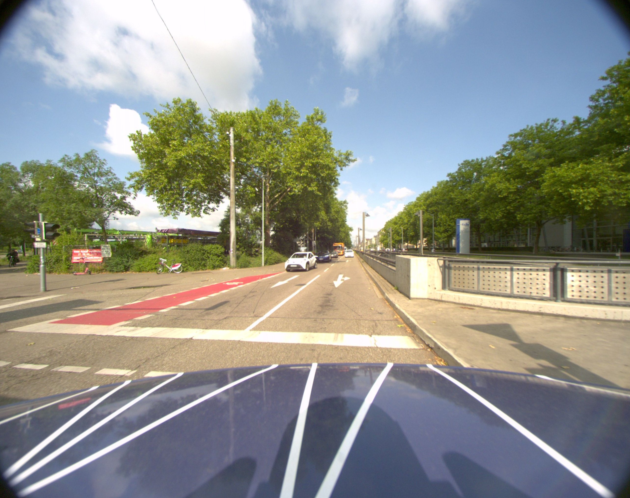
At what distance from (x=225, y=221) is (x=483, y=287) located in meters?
20.5

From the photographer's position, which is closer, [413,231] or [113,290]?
[113,290]

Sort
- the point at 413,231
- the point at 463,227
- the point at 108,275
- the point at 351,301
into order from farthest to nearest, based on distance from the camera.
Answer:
the point at 413,231 > the point at 463,227 > the point at 108,275 > the point at 351,301

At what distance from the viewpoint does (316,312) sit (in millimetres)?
7036

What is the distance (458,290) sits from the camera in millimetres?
3818

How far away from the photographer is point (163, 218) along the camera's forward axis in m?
17.9

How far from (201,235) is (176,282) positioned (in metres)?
15.4

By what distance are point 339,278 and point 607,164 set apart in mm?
19695

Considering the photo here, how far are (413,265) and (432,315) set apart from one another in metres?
33.5

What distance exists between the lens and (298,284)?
36.7 ft

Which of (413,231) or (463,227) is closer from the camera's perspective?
(463,227)

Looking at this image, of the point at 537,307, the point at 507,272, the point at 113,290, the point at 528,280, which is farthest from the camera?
the point at 507,272

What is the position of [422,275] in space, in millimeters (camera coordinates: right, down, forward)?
(2620, 636, 5413)

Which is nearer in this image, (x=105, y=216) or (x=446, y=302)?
(x=446, y=302)

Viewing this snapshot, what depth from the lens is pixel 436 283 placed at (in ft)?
14.8

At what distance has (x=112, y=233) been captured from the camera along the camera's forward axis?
23.1m

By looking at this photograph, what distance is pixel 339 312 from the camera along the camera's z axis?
693 centimetres

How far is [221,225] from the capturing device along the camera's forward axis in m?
21.8

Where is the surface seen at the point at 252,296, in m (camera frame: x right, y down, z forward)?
(-2.37, 1.82, 8.48)

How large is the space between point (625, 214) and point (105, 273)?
42.7 m

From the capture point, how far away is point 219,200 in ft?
78.0

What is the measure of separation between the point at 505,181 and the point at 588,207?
380 inches

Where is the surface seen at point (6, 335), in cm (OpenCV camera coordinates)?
(-681, 191, 490)
